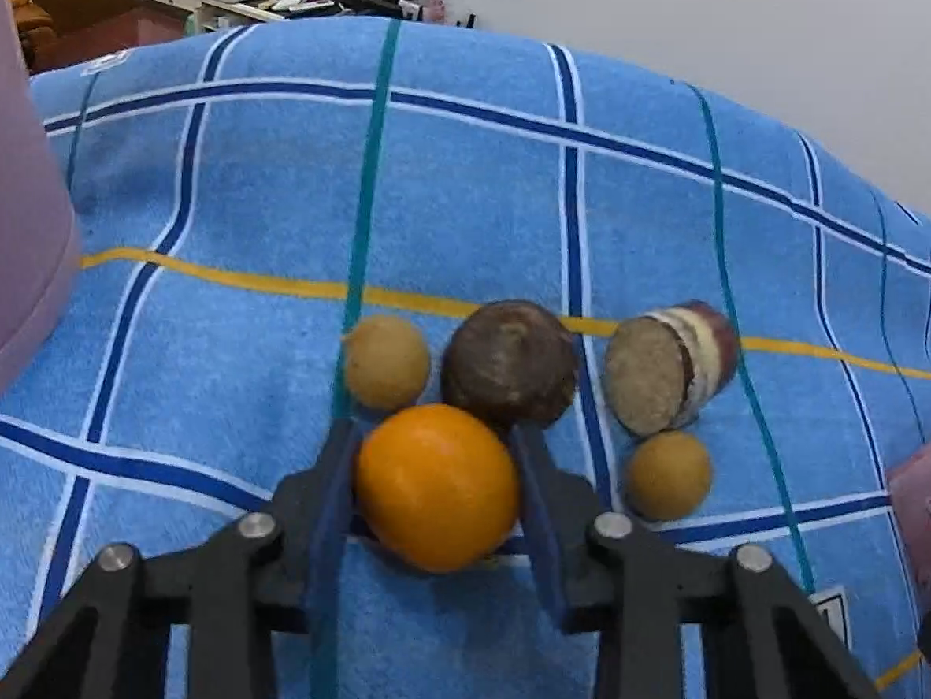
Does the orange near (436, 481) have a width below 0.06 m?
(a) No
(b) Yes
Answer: b
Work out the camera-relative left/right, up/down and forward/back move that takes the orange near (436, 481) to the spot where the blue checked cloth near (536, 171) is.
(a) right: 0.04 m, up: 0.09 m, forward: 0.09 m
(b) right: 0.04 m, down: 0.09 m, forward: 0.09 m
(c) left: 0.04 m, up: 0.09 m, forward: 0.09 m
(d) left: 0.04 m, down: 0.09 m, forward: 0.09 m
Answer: a
